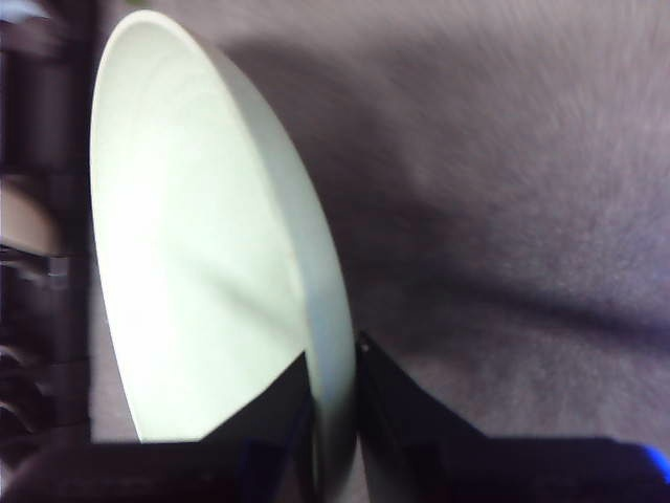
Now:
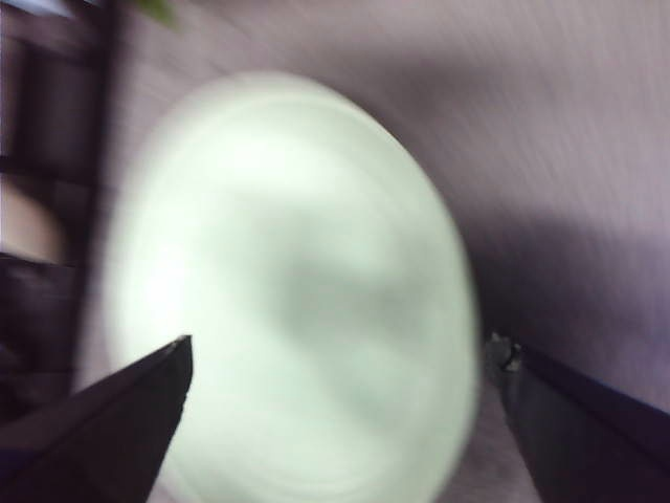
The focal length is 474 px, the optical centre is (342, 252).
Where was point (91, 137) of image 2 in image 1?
[76, 130]
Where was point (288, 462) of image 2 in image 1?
hidden
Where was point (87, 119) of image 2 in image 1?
[70, 113]
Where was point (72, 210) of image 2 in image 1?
[66, 201]
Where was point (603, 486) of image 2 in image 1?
on the gripper
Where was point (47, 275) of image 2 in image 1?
[49, 267]
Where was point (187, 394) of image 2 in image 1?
on the gripper
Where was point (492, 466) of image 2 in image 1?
on the gripper
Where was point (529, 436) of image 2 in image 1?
on the gripper
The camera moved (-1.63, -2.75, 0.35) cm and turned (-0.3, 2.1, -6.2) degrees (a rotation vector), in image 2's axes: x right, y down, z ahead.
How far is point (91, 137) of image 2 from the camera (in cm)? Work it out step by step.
Same point in image 1: (76, 130)
Lens distortion: small
Without the rotation = (76, 130) rotated by (0.3, -2.1, 6.2) degrees = (68, 95)
Parallax in y = 95 − 137 = -42 px
Pixels from centre = 95 − 252 = -157 px
Depth = (focal length × move down − pixels from centre × move ahead) / parallax = (474 × (-2.75) − (-157) × 0.35) / (-42) = (-1303.5 − (-54.95)) / (-42) = -1248.55 / (-42) = 29.7 cm
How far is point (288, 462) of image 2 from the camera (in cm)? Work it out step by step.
Same point in image 1: hidden, so can't triangulate
Estimated depth ≈ 22.6 cm
